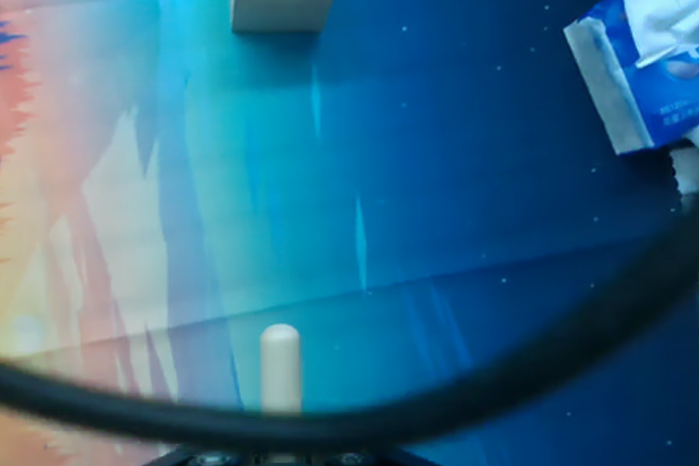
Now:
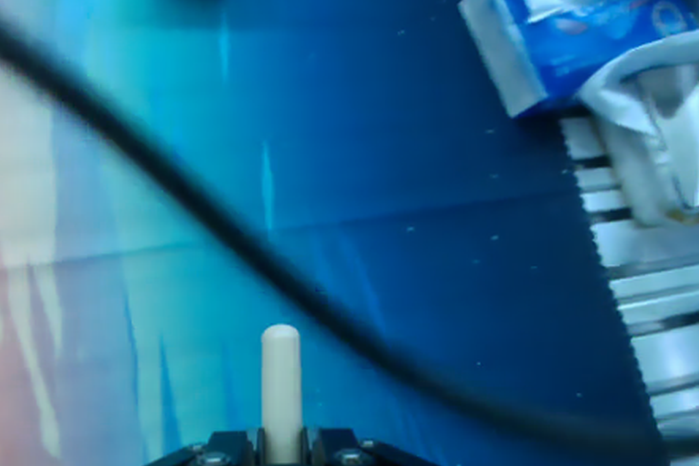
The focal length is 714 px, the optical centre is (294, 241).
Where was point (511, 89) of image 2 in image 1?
[617, 129]
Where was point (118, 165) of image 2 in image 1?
[220, 233]
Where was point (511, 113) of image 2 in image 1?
[617, 150]
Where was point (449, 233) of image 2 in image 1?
[543, 283]
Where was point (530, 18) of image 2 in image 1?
[639, 62]
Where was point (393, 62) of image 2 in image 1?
[490, 103]
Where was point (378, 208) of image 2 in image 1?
[470, 261]
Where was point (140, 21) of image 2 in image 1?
[235, 82]
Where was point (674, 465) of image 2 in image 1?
out of view
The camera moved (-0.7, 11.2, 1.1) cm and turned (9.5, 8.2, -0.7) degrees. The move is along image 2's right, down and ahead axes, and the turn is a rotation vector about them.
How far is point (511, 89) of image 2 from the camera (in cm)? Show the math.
In image 1: (617, 129)
Lens distortion: small
Corrected for the turn = (617, 129) rotated by (-9.5, -8.2, 0.7) degrees = (498, 254)
Parallax in y = 254 - 89 = 165 px
Pixels from centre = 254 - 241 = 13 px
Depth = (focal length × move down - pixels from centre × move ahead) / parallax = (714 × 11.2 - 13 × 1.1) / 165 = (7996.8 - 14.3) / 165 = 7982.5 / 165 = 48.4 cm
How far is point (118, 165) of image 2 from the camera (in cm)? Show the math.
In image 1: (220, 233)
Lens distortion: small
Corrected for the turn = (220, 233) rotated by (-9.5, -8.2, 0.7) degrees = (112, 352)
Parallax in y = 352 - 165 = 187 px
Pixels from centre = 352 - 241 = 111 px
Depth = (focal length × move down - pixels from centre × move ahead) / parallax = (714 × 11.2 - 111 × 1.1) / 187 = (7996.8 - 122.1) / 187 = 7874.7 / 187 = 42.1 cm
